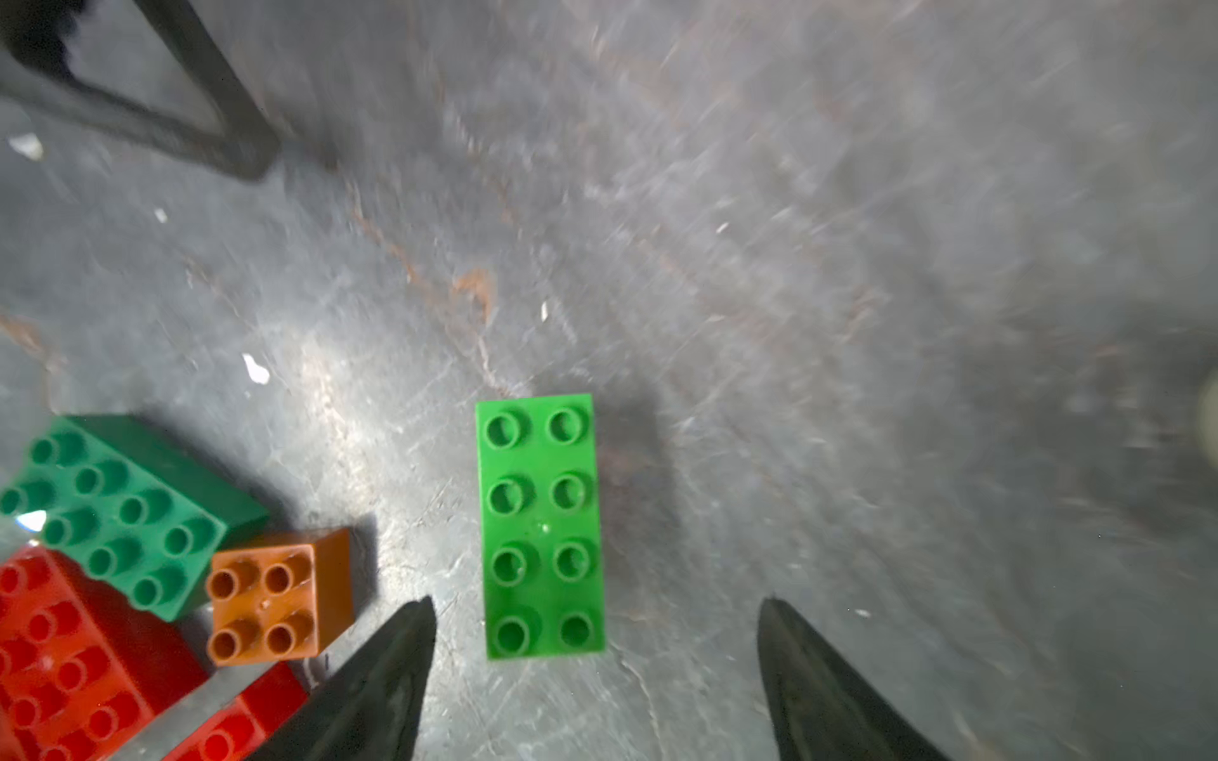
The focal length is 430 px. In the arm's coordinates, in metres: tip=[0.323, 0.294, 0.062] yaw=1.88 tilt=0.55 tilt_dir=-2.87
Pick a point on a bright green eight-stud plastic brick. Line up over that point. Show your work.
Bright green eight-stud plastic brick: pixel (540, 526)
Going straight down, the gripper lands at: (599, 591)
Error right in the picture ≈ -0.016 m
Error up in the picture ≈ 0.016 m
Picture right, in the arm's axes = (cos(yaw), sin(yaw)) = (cos(1.88), sin(1.88)) = (-0.304, 0.953)
Picture up, in the arm's axes = (-sin(yaw), cos(yaw)) = (-0.953, -0.304)
Move = error right · picture right + error up · picture up = -0.016 · (-0.304, 0.953) + 0.016 · (-0.953, -0.304) = (-0.010, -0.020) m
Target = tip + move = (0.323, 0.294) + (-0.010, -0.020) = (0.313, 0.274) m
Length of the move = √((-0.010)² + (-0.020)²) = 0.022 m
Lined up before moving (within 0.02 m)? 0.022 ≥ 0.02, so no
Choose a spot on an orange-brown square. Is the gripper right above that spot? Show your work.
Orange-brown square: pixel (278, 596)
Going straight down, the gripper lands at: (599, 591)
Error right in the picture ≈ -0.098 m
Error up in the picture ≈ -0.009 m
Picture right, in the arm's axes = (cos(yaw), sin(yaw)) = (cos(1.88), sin(1.88)) = (-0.304, 0.953)
Picture up, in the arm's axes = (-sin(yaw), cos(yaw)) = (-0.953, -0.304)
Move = error right · picture right + error up · picture up = -0.098 · (-0.304, 0.953) + (-0.009) · (-0.953, -0.304) = (0.038, -0.091) m
Target = tip + move = (0.323, 0.294) + (0.038, -0.091) = (0.361, 0.203) m
Length of the move = √(0.038² + (-0.091)²) = 0.099 m
Lined up (within 0.02 m)? 0.099 ≥ 0.02, so no
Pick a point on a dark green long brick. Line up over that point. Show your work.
Dark green long brick: pixel (126, 508)
Going straight down, the gripper lands at: (599, 591)
Error right in the picture ≈ -0.144 m
Error up in the picture ≈ 0.017 m
Picture right, in the arm's axes = (cos(yaw), sin(yaw)) = (cos(1.88), sin(1.88)) = (-0.304, 0.953)
Picture up, in the arm's axes = (-sin(yaw), cos(yaw)) = (-0.953, -0.304)
Move = error right · picture right + error up · picture up = -0.144 · (-0.304, 0.953) + 0.017 · (-0.953, -0.304) = (0.028, -0.142) m
Target = tip + move = (0.323, 0.294) + (0.028, -0.142) = (0.351, 0.152) m
Length of the move = √(0.028² + (-0.142)²) = 0.145 m
Lined up before moving (within 0.02 m)? 0.145 ≥ 0.02, so no
